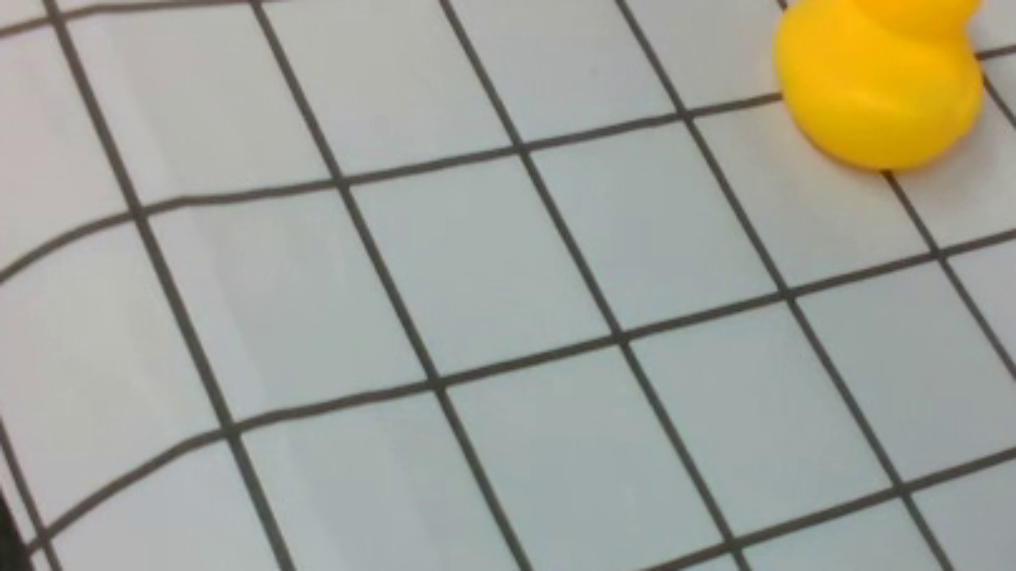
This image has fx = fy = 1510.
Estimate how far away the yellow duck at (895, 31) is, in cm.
31.7
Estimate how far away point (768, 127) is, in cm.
32.6
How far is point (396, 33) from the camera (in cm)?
31.0
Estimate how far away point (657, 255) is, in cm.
30.0
